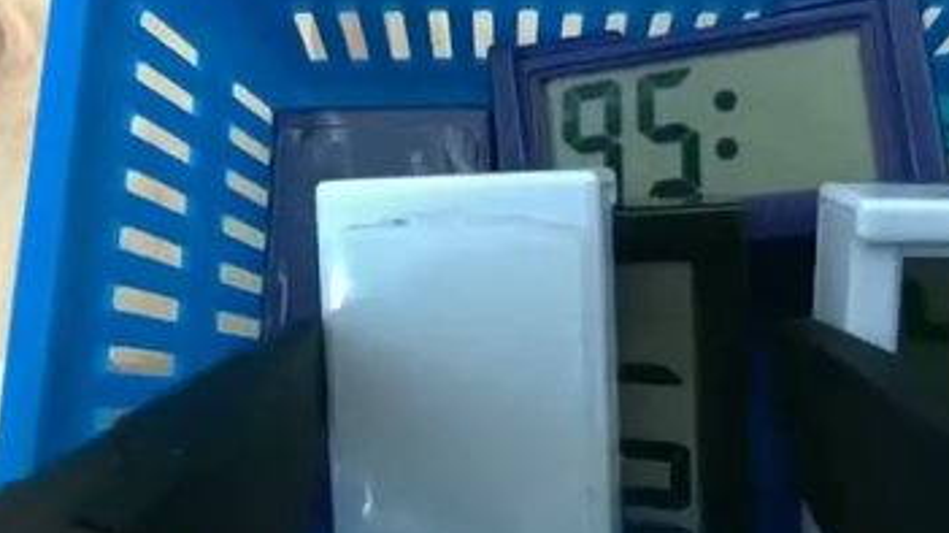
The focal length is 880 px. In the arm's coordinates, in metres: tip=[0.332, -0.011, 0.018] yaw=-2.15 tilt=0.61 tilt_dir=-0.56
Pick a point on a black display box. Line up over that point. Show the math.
Black display box: pixel (690, 420)
Where the gripper would land: (559, 350)
Error right in the picture ≈ 0.016 m
Error up in the picture ≈ -0.008 m
Picture right, in the arm's axes = (cos(yaw), sin(yaw)) = (cos(-2.15), sin(-2.15)) = (-0.547, -0.837)
Picture up, in the arm's axes = (-sin(yaw), cos(yaw)) = (0.837, -0.547)
Move = error right × picture right + error up × picture up = 0.016 × (-0.547, -0.837) + (-0.008) × (0.837, -0.547) = (-0.015, -0.009) m
New position = tip + move = (0.332, -0.011) + (-0.015, -0.009) = (0.317, -0.020) m
Length of the move = √((-0.015)² + (-0.009)²) = 0.017 m
Already lined up (within 0.02 m)? 0.017 < 0.02, so yes
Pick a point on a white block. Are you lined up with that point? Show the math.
White block: pixel (471, 412)
Where the gripper would land: (559, 350)
Error right in the picture ≈ -0.011 m
Error up in the picture ≈ -0.007 m
Picture right, in the arm's axes = (cos(yaw), sin(yaw)) = (cos(-2.15), sin(-2.15)) = (-0.547, -0.837)
Picture up, in the arm's axes = (-sin(yaw), cos(yaw)) = (0.837, -0.547)
Move = error right × picture right + error up × picture up = -0.011 × (-0.547, -0.837) + (-0.007) × (0.837, -0.547) = (0.000, 0.013) m
New position = tip + move = (0.332, -0.011) + (0.000, 0.013) = (0.332, 0.002) m
Length of the move = √(0.000² + 0.013²) = 0.013 m
Lined up (within 0.02 m)? 0.013 < 0.02, so yes
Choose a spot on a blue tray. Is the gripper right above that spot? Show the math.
Blue tray: pixel (120, 109)
Where the gripper would land: (559, 350)
Error right in the picture ≈ -0.052 m
Error up in the picture ≈ 0.027 m
Picture right, in the arm's axes = (cos(yaw), sin(yaw)) = (cos(-2.15), sin(-2.15)) = (-0.547, -0.837)
Picture up, in the arm's axes = (-sin(yaw), cos(yaw)) = (0.837, -0.547)
Move = error right × picture right + error up × picture up = -0.052 × (-0.547, -0.837) + 0.027 × (0.837, -0.547) = (0.051, 0.029) m
New position = tip + move = (0.332, -0.011) + (0.051, 0.029) = (0.383, 0.018) m
Length of the move = √(0.051² + 0.029²) = 0.059 m
Lined up (within 0.02 m)? 0.059 ≥ 0.02, so no
